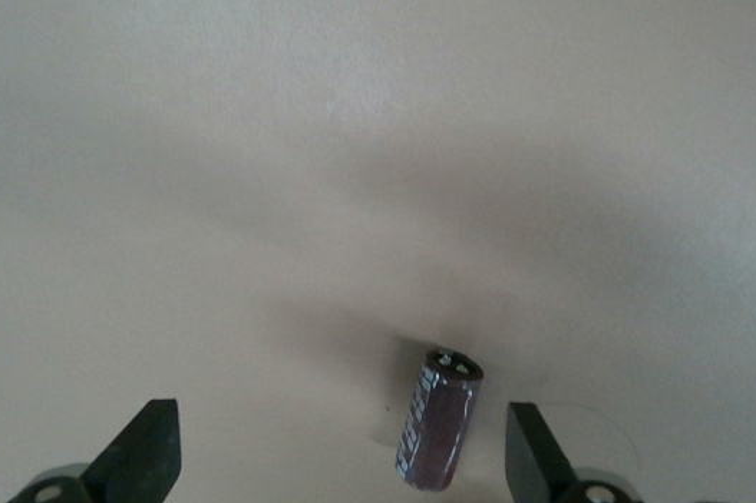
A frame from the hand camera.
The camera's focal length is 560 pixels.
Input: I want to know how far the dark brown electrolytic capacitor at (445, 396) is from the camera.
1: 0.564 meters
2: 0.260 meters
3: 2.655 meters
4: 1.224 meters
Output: 2
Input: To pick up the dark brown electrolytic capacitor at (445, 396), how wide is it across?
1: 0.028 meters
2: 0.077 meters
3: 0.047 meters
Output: 1
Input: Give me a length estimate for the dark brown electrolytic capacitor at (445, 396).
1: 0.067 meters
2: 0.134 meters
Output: 1
